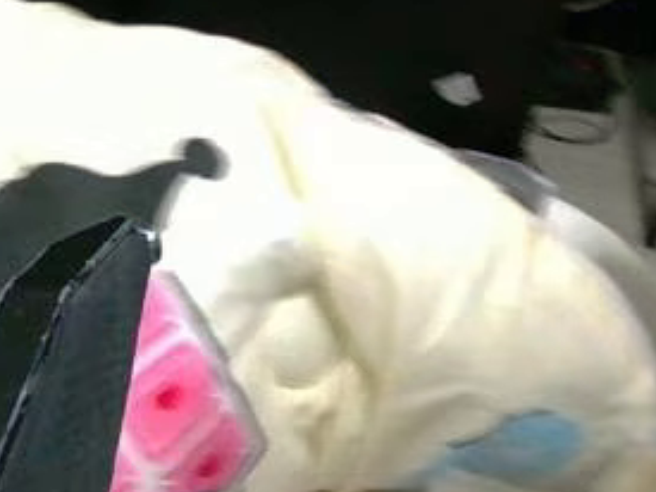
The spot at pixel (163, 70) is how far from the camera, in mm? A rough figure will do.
386
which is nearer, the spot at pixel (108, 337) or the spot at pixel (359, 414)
spot at pixel (108, 337)
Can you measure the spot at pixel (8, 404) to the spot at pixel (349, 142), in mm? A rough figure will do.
297
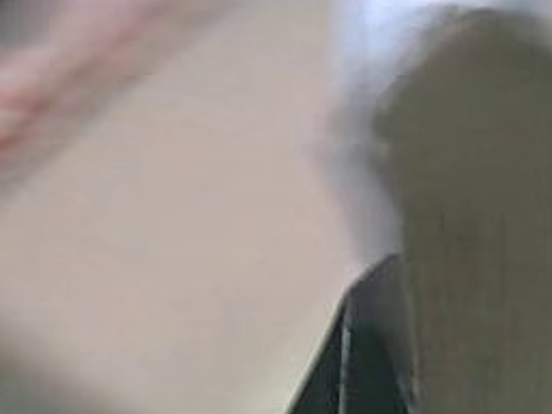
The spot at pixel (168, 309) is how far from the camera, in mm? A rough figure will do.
911
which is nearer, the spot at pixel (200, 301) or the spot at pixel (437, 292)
spot at pixel (437, 292)
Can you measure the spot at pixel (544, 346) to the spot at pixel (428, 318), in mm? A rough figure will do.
10
